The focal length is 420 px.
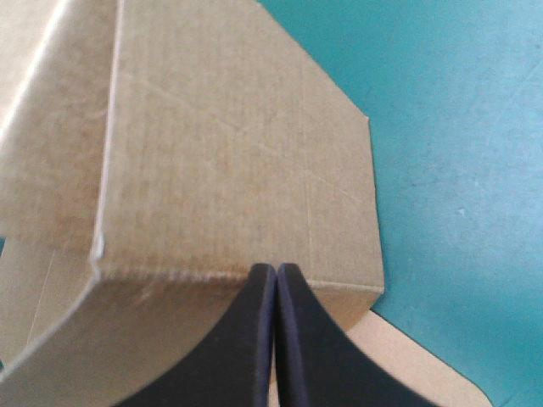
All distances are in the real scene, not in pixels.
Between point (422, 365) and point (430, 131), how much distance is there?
0.404ft

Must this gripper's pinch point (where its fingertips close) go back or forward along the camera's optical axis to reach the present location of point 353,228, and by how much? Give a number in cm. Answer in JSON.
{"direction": "forward", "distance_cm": 8.0}

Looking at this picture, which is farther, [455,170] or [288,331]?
[455,170]

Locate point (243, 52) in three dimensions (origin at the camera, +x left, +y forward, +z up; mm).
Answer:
(9, 142, 45)

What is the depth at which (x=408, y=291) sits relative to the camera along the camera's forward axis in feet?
0.73

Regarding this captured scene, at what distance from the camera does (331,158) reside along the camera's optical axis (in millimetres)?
194

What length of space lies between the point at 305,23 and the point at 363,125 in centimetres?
9.5

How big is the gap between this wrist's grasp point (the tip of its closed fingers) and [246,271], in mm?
11

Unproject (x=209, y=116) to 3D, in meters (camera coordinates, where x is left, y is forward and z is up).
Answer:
(0.018, 0.122, 0.020)

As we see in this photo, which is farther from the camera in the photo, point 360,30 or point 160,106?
point 360,30

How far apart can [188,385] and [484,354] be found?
18.5 cm

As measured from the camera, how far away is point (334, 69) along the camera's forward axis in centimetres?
27.2

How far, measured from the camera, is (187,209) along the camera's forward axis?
0.11 metres

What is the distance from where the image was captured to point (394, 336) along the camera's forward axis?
0.734ft

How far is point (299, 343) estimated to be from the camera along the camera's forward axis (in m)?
0.08

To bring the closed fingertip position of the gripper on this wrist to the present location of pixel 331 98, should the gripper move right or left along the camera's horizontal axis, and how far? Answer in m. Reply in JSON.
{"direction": "right", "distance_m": 0.029}

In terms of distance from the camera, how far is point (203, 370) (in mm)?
69

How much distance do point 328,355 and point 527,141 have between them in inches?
7.21

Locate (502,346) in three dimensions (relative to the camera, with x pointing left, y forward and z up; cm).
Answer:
(-10.9, 19.8, -7.6)

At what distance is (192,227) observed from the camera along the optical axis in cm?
10.8

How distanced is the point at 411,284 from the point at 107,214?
0.18 metres

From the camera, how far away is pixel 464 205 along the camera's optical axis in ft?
0.71

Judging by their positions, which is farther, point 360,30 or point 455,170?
point 360,30

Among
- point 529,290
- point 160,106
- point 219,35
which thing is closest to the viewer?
point 160,106

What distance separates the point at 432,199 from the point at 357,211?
0.150 feet

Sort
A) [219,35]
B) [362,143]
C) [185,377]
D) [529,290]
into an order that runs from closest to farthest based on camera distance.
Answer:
[185,377] < [219,35] < [529,290] < [362,143]

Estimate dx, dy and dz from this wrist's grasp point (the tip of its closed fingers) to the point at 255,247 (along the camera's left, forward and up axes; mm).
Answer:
(6, 8, 12)
